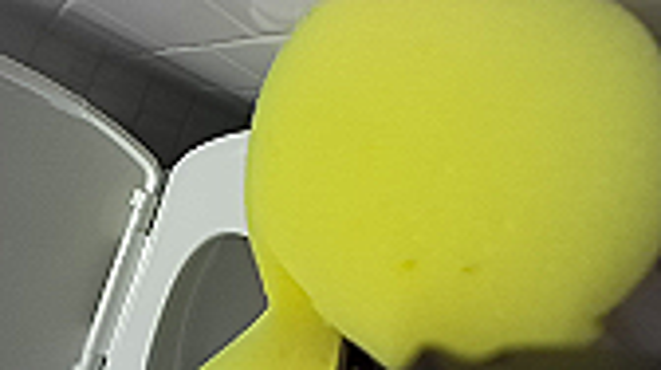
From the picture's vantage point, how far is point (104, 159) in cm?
36.2

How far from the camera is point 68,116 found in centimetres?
33.9

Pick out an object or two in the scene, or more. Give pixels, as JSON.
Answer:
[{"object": "seat", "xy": [202, 206]}]

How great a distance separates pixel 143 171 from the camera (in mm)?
380

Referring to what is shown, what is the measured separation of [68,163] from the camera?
1.147 feet

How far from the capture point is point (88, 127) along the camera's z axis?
1.151ft
